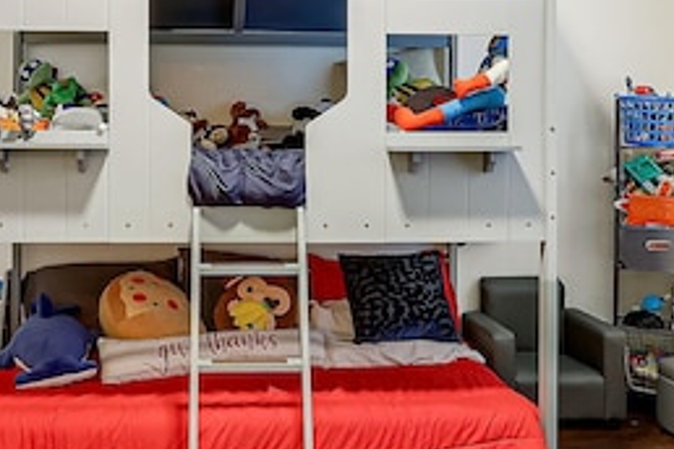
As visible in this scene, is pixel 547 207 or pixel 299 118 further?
pixel 299 118

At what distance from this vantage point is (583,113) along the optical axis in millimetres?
4492

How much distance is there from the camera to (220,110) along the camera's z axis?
406cm

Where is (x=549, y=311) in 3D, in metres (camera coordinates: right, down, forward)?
(0.78, 0.31, 3.31)

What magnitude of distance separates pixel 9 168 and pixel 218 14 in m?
1.28

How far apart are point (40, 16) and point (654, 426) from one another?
3249mm

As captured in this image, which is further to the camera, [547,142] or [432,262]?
[432,262]

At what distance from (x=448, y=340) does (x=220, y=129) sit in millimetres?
1365

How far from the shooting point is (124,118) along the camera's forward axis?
117 inches

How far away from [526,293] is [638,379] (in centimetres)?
62

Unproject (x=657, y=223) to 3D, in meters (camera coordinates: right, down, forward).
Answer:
(1.45, -0.02, 4.09)

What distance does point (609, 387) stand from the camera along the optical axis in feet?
13.1

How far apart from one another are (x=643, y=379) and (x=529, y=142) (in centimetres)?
163

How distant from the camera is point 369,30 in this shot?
10.1 feet

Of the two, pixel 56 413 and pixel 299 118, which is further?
pixel 299 118

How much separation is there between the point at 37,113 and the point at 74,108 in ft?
0.46

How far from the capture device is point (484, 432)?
3.15m

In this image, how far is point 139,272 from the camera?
3749 millimetres

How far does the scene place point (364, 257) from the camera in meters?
4.05

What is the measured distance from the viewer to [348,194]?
3152 mm

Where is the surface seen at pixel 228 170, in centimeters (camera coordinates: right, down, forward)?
(-40, -20, 303)
